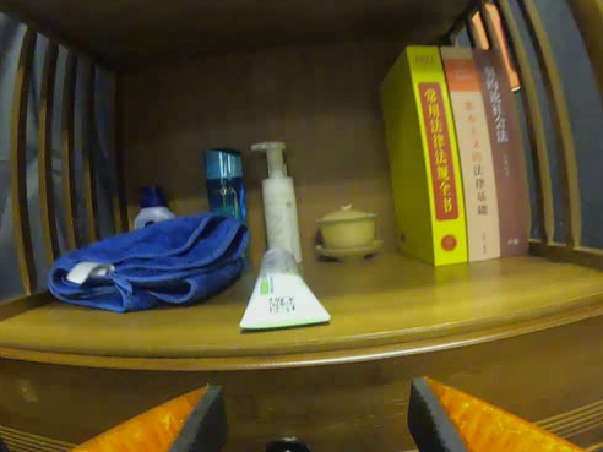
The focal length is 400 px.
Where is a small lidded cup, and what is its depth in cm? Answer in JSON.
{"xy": [347, 230], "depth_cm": 48.6}
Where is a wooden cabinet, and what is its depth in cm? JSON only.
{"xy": [305, 146], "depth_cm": 53.3}
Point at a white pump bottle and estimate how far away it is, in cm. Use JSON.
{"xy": [280, 199], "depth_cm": 51.9}
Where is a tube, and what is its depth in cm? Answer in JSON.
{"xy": [283, 293], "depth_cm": 28.5}
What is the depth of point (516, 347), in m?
0.207
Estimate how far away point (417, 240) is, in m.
0.450
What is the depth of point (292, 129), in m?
0.532
